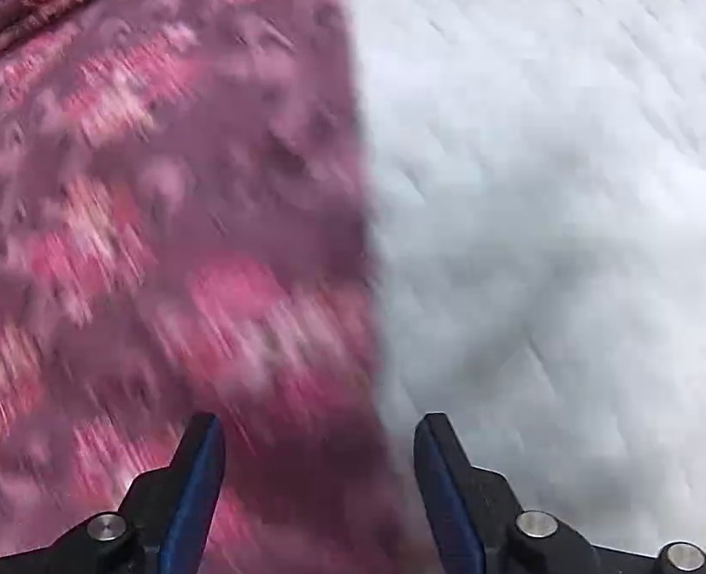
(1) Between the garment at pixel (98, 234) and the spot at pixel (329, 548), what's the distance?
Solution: 13 cm.
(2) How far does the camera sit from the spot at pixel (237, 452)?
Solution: 14 cm.
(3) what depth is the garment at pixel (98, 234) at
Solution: 17 cm.
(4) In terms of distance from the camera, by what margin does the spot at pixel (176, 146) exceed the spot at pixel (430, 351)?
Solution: 4 cm.
